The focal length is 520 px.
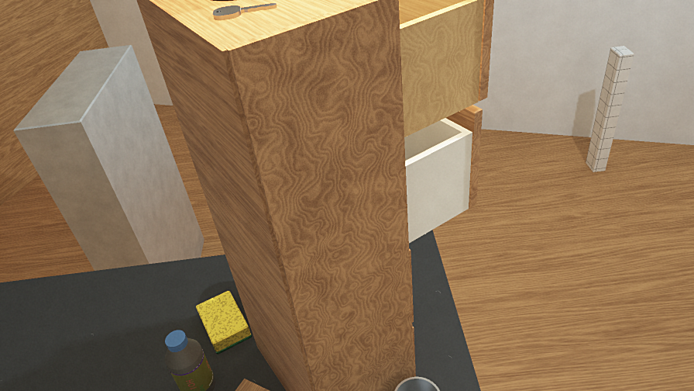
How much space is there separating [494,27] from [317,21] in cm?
251.7

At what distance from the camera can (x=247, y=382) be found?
2.577ft

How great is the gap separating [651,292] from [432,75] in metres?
1.931

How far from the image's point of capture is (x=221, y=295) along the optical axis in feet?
3.139

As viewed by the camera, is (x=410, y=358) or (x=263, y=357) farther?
(x=263, y=357)

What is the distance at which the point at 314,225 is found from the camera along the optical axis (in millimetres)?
498

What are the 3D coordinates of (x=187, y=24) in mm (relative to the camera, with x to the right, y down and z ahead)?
(-130, -138, 421)

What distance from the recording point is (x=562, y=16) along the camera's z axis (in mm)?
2540

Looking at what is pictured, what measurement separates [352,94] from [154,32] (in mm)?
228

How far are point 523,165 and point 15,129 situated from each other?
225.8 centimetres

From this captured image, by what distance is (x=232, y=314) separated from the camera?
3.017 feet

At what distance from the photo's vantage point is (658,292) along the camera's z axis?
2.017 m

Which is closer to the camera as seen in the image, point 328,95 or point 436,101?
point 328,95

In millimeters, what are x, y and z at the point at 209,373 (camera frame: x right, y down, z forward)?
(-218, 282, 827)

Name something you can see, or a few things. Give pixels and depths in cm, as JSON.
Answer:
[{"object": "key", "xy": [237, 11], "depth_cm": 42.2}, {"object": "bottle", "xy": [188, 363], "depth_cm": 77.8}, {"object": "sponge", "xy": [224, 322], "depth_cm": 90.8}]

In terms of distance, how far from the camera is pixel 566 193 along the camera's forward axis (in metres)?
2.530

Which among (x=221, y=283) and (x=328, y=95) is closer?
(x=328, y=95)

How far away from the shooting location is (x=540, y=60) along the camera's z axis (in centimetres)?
270.6
